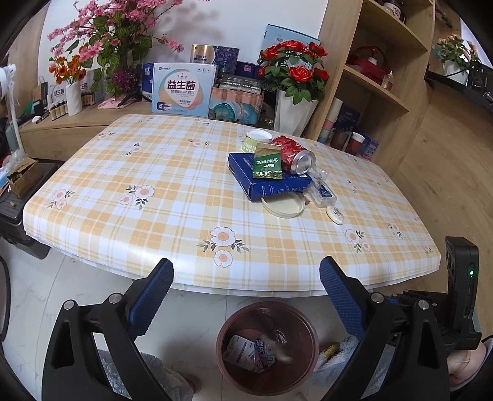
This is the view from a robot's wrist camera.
Seen from the camera, the offset of the blue box at x=240, y=163 from the green packet at x=267, y=155 is 0.055m left, 0.016m down and 0.007m forward.
To get to the spot where the blue box at x=240, y=163 is, the crushed red can at x=296, y=159 should go, by the camera's axes, 0.111m left, 0.007m down and 0.020m forward.
The translation of the crushed red can at x=296, y=159 that puts it where the paper cup at x=254, y=137 is, in camera coordinates, is 0.077m left, 0.088m up and 0.120m forward.
